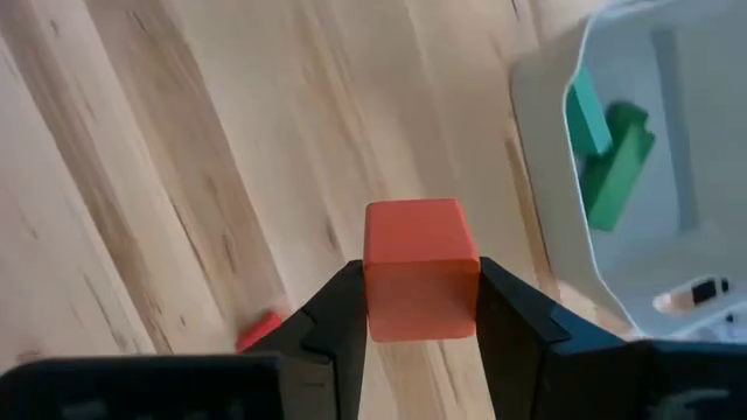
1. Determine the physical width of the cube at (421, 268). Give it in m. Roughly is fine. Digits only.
0.03
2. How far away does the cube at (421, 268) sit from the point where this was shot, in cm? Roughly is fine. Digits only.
9
